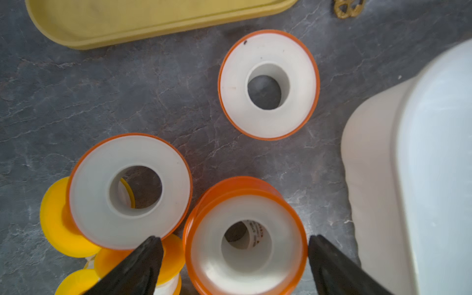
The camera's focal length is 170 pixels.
(1) Gripper-to-yellow spool at 81,280 alignment offset, please. In inches, please. Use signs: + is right and down.
Solution: (-5, 2)
(2) Need depth of the orange spool at 223,268 from the camera. In inches, please.
Solution: 4
(3) Where along the depth axis is the yellow spool at 81,280, counting from the camera, in inches?
Solution: 5
